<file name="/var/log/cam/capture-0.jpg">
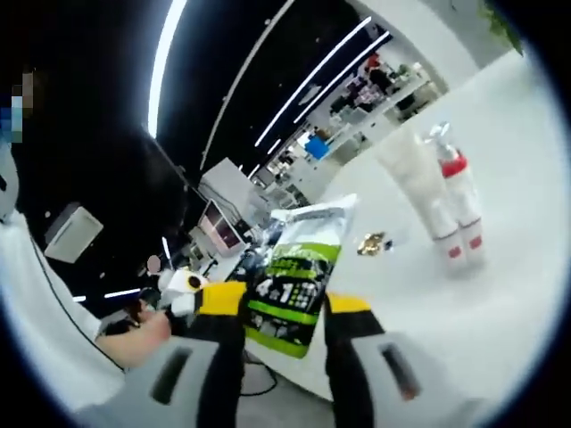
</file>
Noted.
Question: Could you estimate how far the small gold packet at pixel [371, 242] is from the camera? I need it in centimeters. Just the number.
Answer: 38

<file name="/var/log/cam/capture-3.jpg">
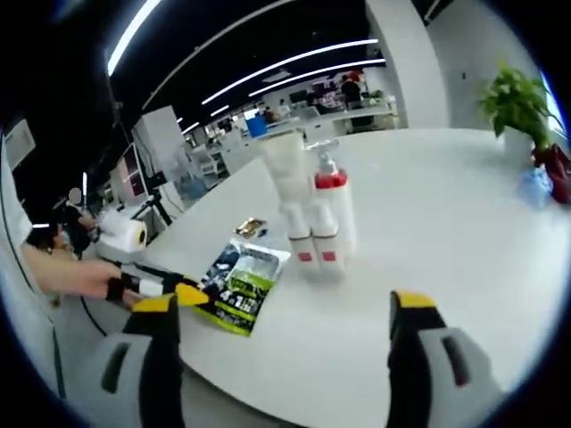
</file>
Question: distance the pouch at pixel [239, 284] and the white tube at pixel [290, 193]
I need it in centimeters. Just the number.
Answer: 15

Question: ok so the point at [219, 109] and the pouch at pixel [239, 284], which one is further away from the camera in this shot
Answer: point at [219, 109]

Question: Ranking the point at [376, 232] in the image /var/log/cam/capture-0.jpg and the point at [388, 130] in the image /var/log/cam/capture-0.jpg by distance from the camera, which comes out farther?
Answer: point at [388, 130] in the image /var/log/cam/capture-0.jpg

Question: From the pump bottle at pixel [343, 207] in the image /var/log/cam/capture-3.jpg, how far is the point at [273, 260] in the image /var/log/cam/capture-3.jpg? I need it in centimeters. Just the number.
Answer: 15

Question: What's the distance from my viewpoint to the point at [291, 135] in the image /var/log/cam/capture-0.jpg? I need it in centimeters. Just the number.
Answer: 547

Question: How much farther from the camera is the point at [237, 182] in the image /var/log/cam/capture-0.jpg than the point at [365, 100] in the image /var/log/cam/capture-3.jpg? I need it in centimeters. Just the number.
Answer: 206

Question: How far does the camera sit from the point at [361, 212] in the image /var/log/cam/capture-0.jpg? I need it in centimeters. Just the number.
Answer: 53

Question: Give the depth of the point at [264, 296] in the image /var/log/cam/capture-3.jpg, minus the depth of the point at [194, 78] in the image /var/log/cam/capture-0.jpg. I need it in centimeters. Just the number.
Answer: -162

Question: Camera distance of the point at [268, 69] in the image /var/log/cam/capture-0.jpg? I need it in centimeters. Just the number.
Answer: 287

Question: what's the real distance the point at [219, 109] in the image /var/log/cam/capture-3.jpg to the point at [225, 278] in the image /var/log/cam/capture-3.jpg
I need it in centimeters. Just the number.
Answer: 598

